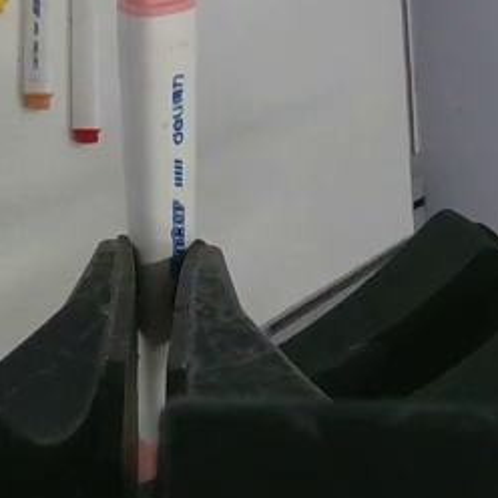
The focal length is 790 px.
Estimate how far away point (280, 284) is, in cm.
50.0
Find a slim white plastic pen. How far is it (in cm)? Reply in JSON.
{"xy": [155, 9], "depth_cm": 12.5}
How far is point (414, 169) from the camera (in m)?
0.669
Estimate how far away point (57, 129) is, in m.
0.359
